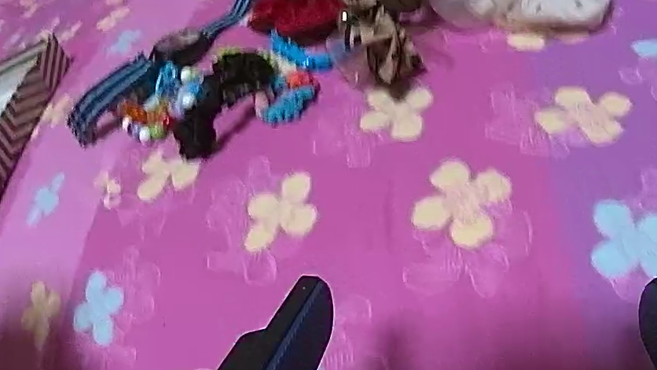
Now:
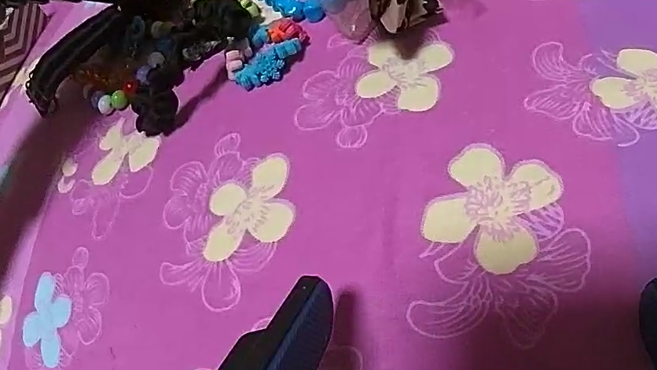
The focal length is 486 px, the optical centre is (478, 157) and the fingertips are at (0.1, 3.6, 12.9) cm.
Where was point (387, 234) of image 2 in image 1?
[386, 224]
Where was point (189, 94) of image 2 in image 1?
[224, 128]
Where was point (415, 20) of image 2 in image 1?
[403, 72]
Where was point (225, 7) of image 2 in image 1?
[252, 61]
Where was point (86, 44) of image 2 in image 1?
[124, 86]
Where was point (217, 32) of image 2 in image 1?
[246, 80]
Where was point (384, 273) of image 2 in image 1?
[386, 249]
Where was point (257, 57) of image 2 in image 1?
[280, 100]
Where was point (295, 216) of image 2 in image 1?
[317, 214]
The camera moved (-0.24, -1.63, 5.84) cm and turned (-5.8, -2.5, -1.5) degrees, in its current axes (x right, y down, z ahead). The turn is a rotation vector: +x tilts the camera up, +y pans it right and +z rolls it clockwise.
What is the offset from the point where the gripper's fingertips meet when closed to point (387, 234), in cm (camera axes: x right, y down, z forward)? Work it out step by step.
Same point in image 1: (386, 224)
Lens distortion: small
Corrected for the turn = (386, 224) rotated by (5.8, 2.5, 1.5) degrees = (407, 172)
Shift in y = 172 - 234 = -62 px
Pixels from centre = 172 - 157 = 15 px
Depth = (focal length * move down - pixels from centre * move ahead) / shift = (486 * (-1.63) - 15 * 5.84) / (-62) = (-792.18 - 87.6) / (-62) = -879.78 / (-62) = 14.2 cm
Right of the camera = (x - centre x) * depth / focal length = (387 - 478) * 14.2 / 486 = -2.7 cm
Down from the camera = (y - centre y) * depth / focal length = (234 - 157) * 14.2 / 486 = 2.2 cm
Offset = (right, down, depth) - fingertips = (-2.7, 2.2, 14.2) - (0.1, 3.6, 12.9) = (-2.8, -1.4, 1.3) cm
Between the fingers? no
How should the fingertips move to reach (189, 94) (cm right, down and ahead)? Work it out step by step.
Same point in image 1: (224, 128)
Lens distortion: too large to triangulate
Depth by eye ~ 18.8 cm
Right of the camera ~ -12.9 cm
Down from the camera ~ -2.8 cm
Offset = (right, down, depth) - fingertips = (-12.9, -2.8, 18.8) - (0.1, 3.6, 12.9) = (-13.0, -6.4, 5.9) cm
Between the fingers? no
